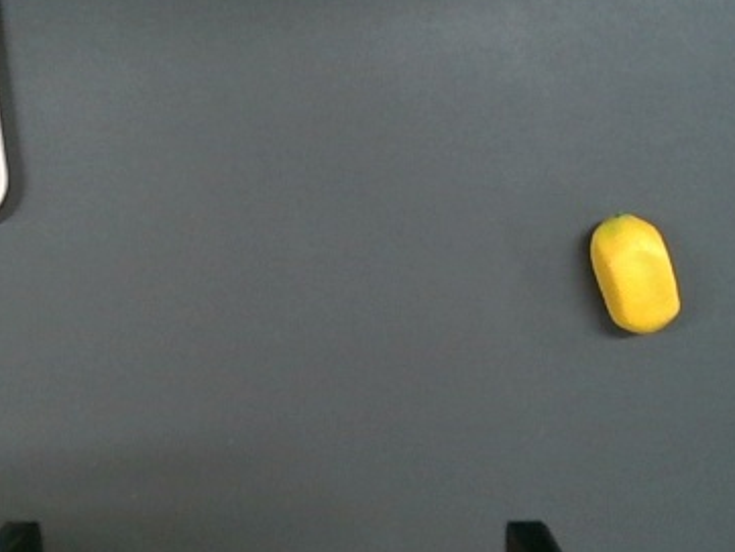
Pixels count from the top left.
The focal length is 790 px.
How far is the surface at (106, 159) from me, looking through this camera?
approximately 0.555 metres
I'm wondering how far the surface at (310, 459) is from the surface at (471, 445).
approximately 0.119 metres
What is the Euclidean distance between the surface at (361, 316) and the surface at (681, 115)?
approximately 0.264 metres
